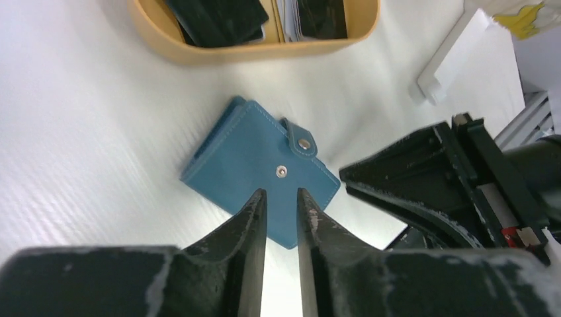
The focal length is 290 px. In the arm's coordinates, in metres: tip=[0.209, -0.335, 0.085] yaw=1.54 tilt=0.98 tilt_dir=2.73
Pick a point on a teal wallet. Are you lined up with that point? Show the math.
Teal wallet: at (256, 153)
Going straight down, the gripper lands at: (239, 186)
Offset right in the image ≈ 0.011 m
Offset up in the image ≈ 0.023 m
Image right, in the arm's axes = (cos(yaw), sin(yaw)) = (cos(1.54), sin(1.54)) = (0.031, 1.000)
Image up, in the arm's axes = (-sin(yaw), cos(yaw)) = (-1.000, 0.031)
Move = offset right × image right + offset up × image up = 0.011 × (0.031, 1.000) + 0.023 × (-1.000, 0.031) = (-0.023, 0.012) m
Target = tip + move = (0.209, -0.335) + (-0.023, 0.012) = (0.186, -0.323) m
Length of the move = √((-0.023)² + 0.012²) = 0.026 m
Lined up (within 0.02 m)? 0.026 ≥ 0.02, so no
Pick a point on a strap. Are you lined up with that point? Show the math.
Strap: at (300, 139)
Going straight down, the gripper lands at: (239, 186)
Offset right in the image ≈ 0.047 m
Offset up in the image ≈ 0.034 m
Image right, in the arm's axes = (cos(yaw), sin(yaw)) = (cos(1.54), sin(1.54)) = (0.031, 1.000)
Image up, in the arm's axes = (-sin(yaw), cos(yaw)) = (-1.000, 0.031)
Move = offset right × image right + offset up × image up = 0.047 × (0.031, 1.000) + 0.034 × (-1.000, 0.031) = (-0.033, 0.048) m
Target = tip + move = (0.209, -0.335) + (-0.033, 0.048) = (0.176, -0.287) m
Length of the move = √((-0.033)² + 0.048²) = 0.058 m
Lined up (within 0.02 m)? 0.058 ≥ 0.02, so no
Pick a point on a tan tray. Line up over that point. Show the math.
Tan tray: at (361, 18)
Going straight down, the gripper lands at: (239, 186)
Offset right in the image ≈ 0.102 m
Offset up in the image ≈ 0.137 m
Image right, in the arm's axes = (cos(yaw), sin(yaw)) = (cos(1.54), sin(1.54)) = (0.031, 1.000)
Image up, in the arm's axes = (-sin(yaw), cos(yaw)) = (-1.000, 0.031)
Move = offset right × image right + offset up × image up = 0.102 × (0.031, 1.000) + 0.137 × (-1.000, 0.031) = (-0.134, 0.106) m
Target = tip + move = (0.209, -0.335) + (-0.134, 0.106) = (0.075, -0.229) m
Length of the move = √((-0.134)² + 0.106²) = 0.171 m
Lined up before the move (within 0.02 m)? 0.171 ≥ 0.02, so no
